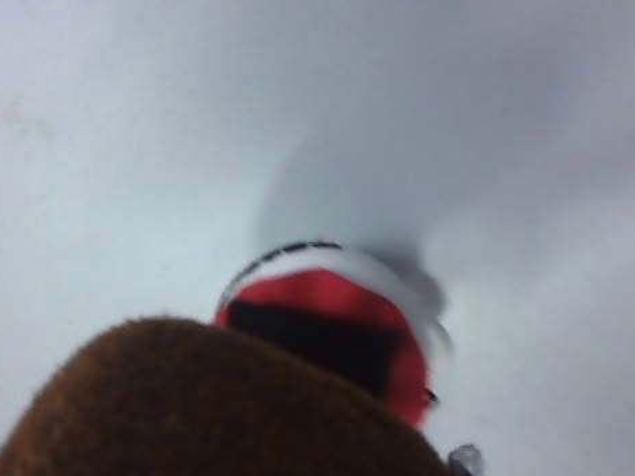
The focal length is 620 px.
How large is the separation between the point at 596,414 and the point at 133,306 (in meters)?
0.142

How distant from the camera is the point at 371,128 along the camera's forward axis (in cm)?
16.8

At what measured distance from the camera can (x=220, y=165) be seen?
0.177 metres

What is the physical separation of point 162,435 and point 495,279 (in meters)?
0.126

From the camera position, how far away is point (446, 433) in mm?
190

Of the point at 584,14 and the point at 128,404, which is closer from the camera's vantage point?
the point at 128,404

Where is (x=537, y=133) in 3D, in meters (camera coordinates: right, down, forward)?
(0.058, -0.027, 0.163)

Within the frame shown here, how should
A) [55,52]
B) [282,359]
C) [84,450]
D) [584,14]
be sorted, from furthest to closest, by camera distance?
[55,52] → [584,14] → [282,359] → [84,450]

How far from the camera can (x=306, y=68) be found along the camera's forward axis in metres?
0.167

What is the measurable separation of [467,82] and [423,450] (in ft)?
0.344

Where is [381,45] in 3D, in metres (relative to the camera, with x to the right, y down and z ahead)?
(0.017, -0.051, 0.162)

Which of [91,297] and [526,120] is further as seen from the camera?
[91,297]

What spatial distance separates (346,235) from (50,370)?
0.108 meters

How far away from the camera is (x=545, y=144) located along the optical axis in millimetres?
163

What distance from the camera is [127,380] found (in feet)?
0.242

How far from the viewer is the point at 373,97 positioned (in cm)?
16.6

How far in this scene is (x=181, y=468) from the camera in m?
0.067

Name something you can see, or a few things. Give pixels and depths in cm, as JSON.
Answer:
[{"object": "doll", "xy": [329, 329], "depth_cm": 12.8}, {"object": "kiwi", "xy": [214, 459], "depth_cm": 7.0}]
